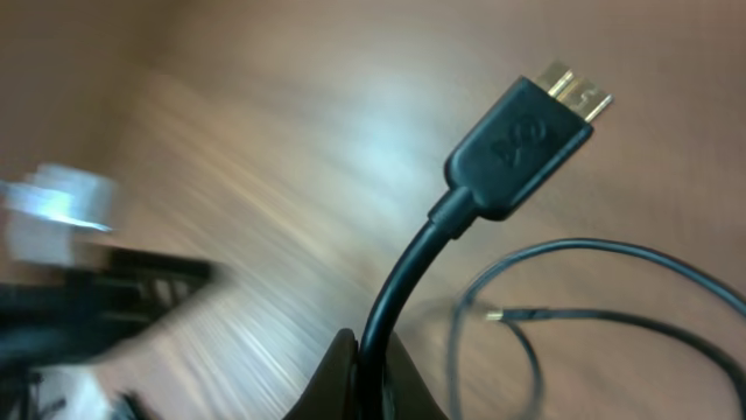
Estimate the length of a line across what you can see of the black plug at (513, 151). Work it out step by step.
Physical span ≈ 1.6 cm
Endpoints: (481, 119), (543, 181)
Span in the image = √((543 - 481)² + (181 - 119)²) = 88 px
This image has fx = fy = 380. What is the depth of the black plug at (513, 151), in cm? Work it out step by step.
Depth = focal length × physical span / span in the image = 380 × 1.6 / 88 = 6.9 cm
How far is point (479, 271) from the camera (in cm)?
33.9
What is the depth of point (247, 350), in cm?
45.7
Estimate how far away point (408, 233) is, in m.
0.379
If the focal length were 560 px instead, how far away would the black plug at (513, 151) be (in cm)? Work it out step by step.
Depth = focal length × physical span / span in the image = 560 × 1.6 / 88 = 10.2 cm
